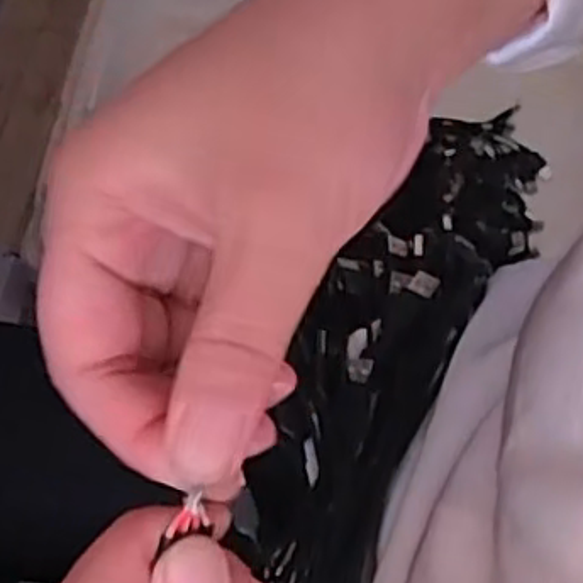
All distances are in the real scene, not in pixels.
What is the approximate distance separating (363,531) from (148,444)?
229mm

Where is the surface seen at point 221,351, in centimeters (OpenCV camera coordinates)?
(-1.5, 1.3, 19.6)

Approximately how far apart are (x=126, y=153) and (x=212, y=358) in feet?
0.15

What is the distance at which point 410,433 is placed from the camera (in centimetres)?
44.4

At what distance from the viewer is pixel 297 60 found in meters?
0.20

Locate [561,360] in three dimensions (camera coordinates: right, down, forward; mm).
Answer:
(79, 21, 281)

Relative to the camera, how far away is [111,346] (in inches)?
8.29

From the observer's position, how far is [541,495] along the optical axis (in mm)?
272

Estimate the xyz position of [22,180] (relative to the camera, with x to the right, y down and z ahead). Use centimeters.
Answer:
(-30.5, -12.4, 108.3)

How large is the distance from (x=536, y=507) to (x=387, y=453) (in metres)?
0.17

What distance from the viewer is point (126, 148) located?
0.20 metres

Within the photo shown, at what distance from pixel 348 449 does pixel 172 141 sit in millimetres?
262

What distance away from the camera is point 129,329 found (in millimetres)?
213

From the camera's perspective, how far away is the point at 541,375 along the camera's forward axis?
0.942 ft

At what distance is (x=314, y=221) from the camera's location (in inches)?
7.84
